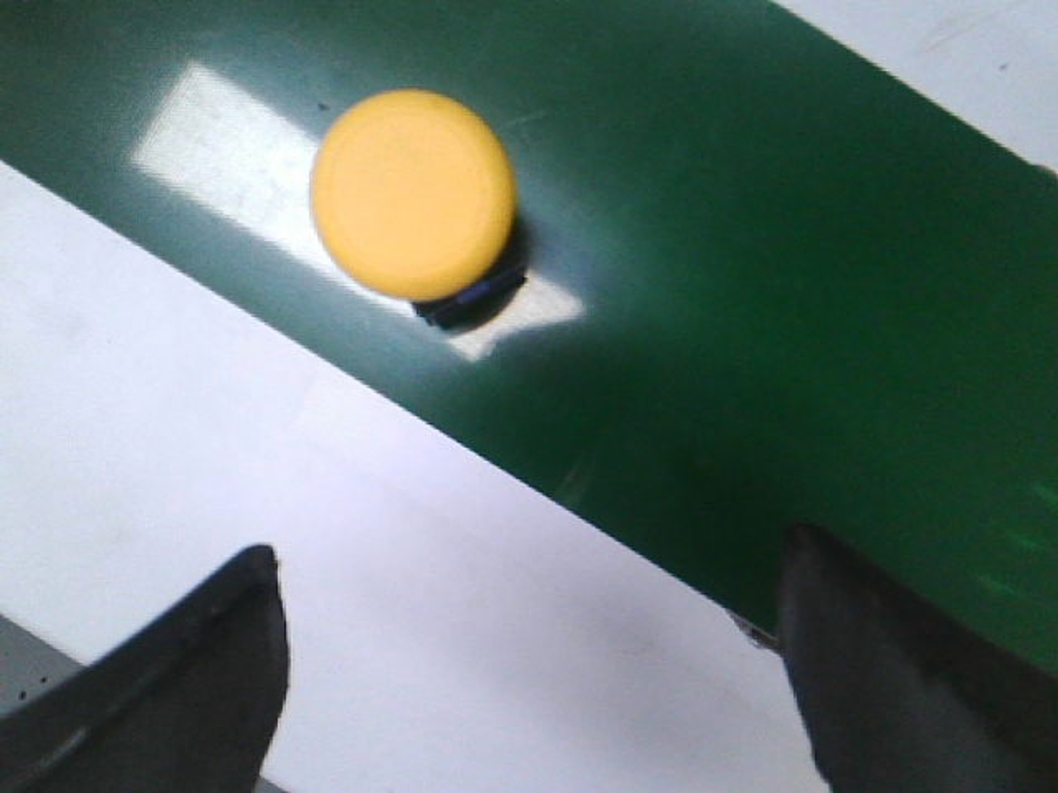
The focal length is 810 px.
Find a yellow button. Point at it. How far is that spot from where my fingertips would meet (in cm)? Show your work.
Where the fingertips would meet: pixel (545, 600), depth ≈ 11.7 cm
Yellow button: pixel (414, 177), depth ≈ 15.0 cm
Ahead = object depth - fingertip depth = 15.0 - 11.7 = 3.3 cm
Right of the fingertips ≈ -2.3 cm
Down from the fingertips ≈ -6.9 cm
Straight-line distance = √(ahead² + right² + down²) = √(3.3² + (-2.3)² + (-6.9)²) = 8.0 cm
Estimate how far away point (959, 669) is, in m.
0.08
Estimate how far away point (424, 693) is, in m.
0.30
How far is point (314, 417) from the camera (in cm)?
29.6
